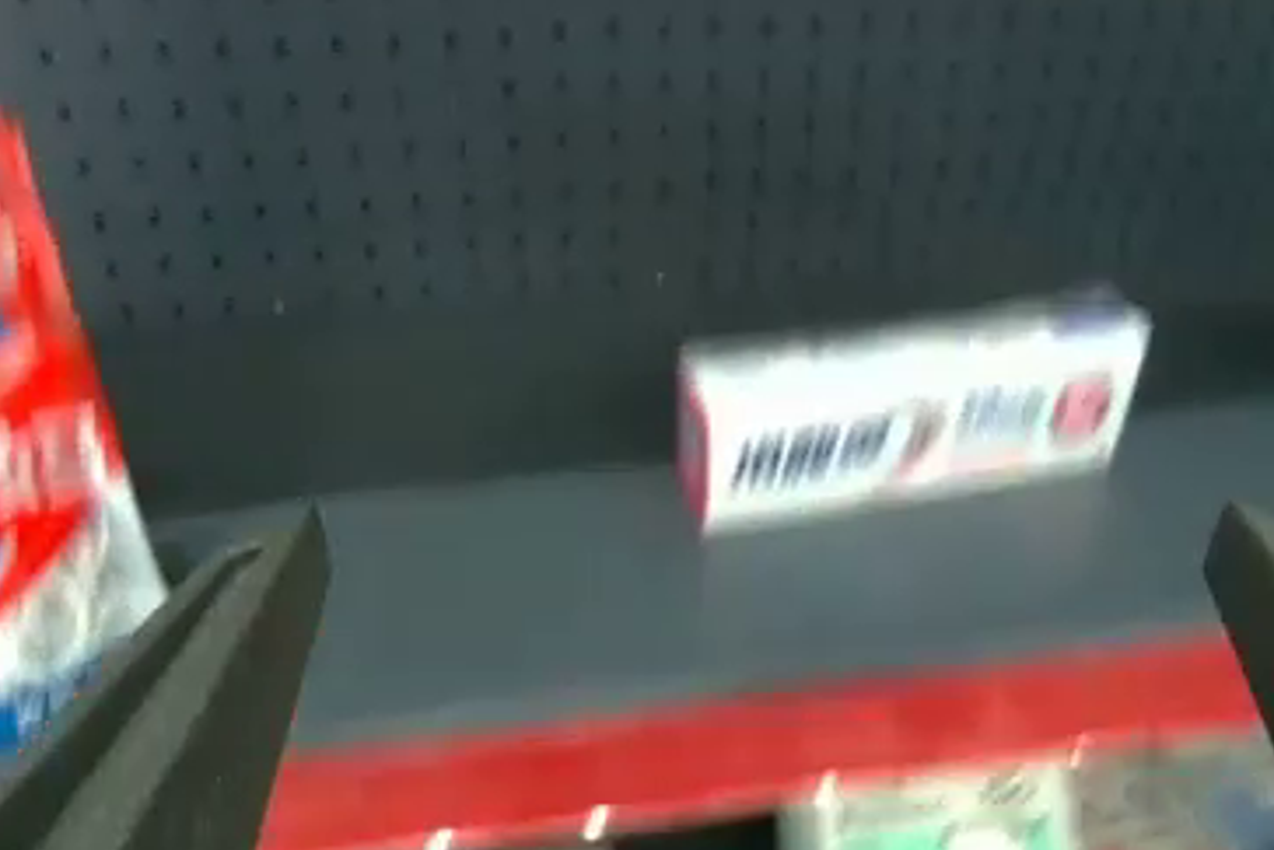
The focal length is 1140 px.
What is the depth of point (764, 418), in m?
0.435
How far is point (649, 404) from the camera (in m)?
0.537
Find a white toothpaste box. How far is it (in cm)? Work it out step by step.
Location: (841, 421)
Opposite edges: (904, 322), (926, 495)
Size in the image = sqrt((926 - 904)^2 + (495 - 322)^2) = 174 px
Physical size: about 7.2 cm
Depth = focal length * physical size / size in the image = 1140 * 7.2 / 174 = 47.2 cm
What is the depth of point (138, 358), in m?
0.581
